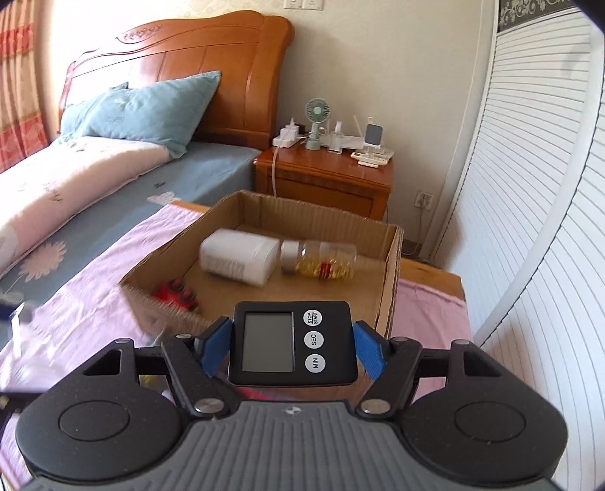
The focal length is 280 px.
Q: Compute the real length of the white bottle located at 242,256. A rough figure will do.
A: 9 cm
Q: Straight-line distance, the white bottle located at 242,256 to the black timer located at 282,343? A rough figure will do.
A: 21 cm
Q: The black timer located at 282,343 and the white bottle located at 242,256: which is further from the camera?
A: the white bottle
